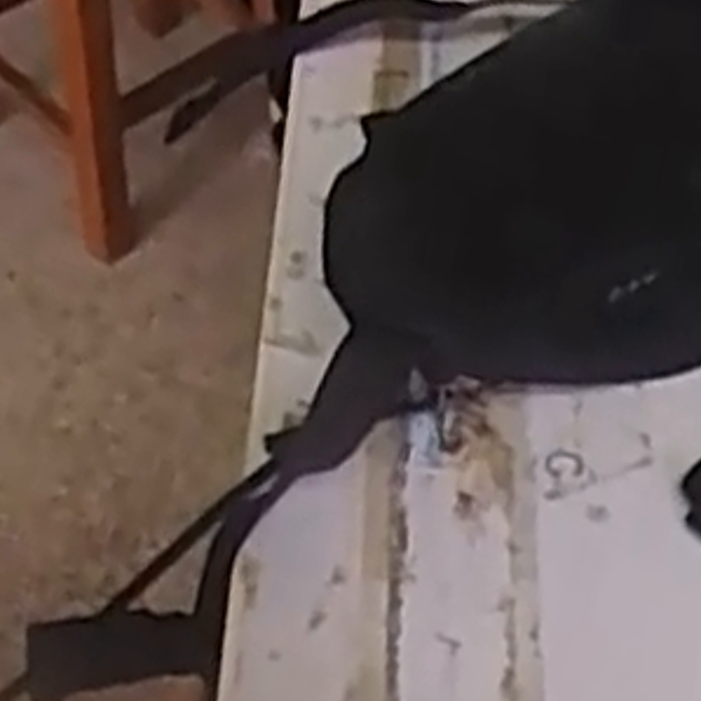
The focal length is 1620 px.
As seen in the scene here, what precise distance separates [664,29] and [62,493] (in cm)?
95.8

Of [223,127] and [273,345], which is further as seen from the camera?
[223,127]

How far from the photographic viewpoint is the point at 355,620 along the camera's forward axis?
1.683ft

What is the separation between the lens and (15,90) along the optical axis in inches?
67.82

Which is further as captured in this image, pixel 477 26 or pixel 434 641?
pixel 477 26

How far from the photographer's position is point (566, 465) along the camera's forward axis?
1.792 ft

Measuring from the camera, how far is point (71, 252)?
172.8 cm

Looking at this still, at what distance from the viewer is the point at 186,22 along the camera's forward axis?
75.75 inches

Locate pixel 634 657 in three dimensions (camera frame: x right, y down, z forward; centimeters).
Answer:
(8.6, 9.3, 50.5)

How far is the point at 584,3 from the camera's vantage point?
0.672 metres

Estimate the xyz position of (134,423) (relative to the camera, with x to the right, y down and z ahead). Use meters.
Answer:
(-0.207, 0.069, 1.544)

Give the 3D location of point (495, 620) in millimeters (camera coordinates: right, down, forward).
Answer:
(45, 83, 509)

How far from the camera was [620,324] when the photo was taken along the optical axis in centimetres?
56.4

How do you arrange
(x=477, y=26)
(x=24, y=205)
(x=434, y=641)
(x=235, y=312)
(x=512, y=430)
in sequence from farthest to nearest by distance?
(x=24, y=205) > (x=235, y=312) > (x=477, y=26) > (x=512, y=430) > (x=434, y=641)

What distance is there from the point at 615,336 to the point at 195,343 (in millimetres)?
1077

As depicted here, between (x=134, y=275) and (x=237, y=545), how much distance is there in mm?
1180

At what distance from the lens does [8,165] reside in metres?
1.859

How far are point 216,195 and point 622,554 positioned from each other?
1.215m

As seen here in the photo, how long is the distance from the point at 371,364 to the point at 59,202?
1380 mm

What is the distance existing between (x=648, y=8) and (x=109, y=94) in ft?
3.279

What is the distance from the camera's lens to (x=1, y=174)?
185.5cm

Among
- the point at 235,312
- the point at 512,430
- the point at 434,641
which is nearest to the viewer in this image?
the point at 434,641

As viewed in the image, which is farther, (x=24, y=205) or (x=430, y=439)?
(x=24, y=205)
